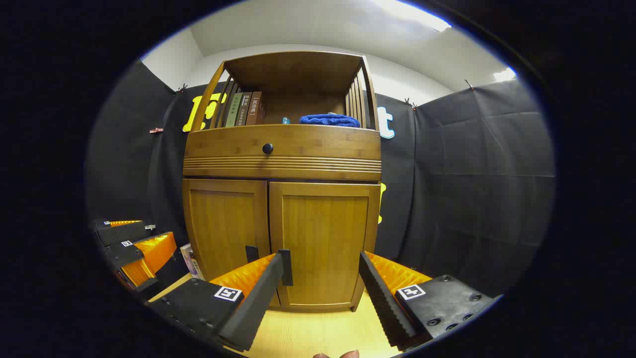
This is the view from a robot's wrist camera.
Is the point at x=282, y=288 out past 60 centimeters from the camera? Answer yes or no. no
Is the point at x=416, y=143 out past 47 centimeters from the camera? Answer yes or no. yes
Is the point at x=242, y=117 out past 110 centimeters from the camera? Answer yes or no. no
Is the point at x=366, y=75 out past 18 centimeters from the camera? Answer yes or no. yes
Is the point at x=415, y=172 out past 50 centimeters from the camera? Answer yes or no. yes
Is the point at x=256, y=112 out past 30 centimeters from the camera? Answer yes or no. yes
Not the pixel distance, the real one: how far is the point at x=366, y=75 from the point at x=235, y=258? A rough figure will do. 78 centimeters
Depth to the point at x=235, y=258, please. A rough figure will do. 35 centimeters
